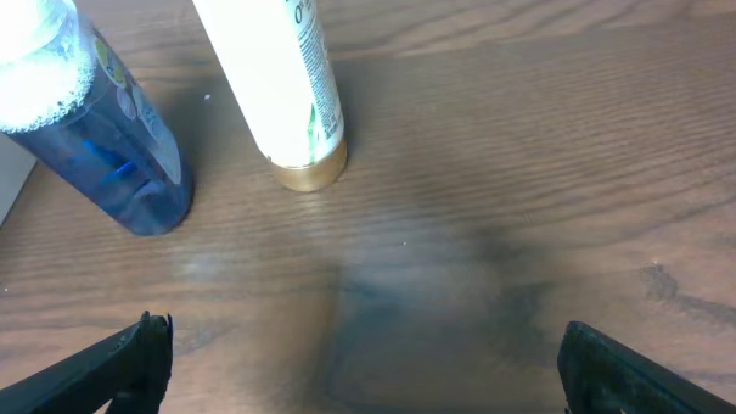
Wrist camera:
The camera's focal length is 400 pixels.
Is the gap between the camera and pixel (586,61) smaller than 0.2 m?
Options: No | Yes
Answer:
No
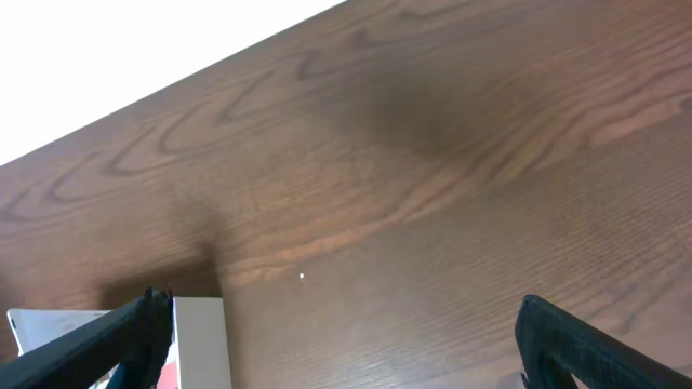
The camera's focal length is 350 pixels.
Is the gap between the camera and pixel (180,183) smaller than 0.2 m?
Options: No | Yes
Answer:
No
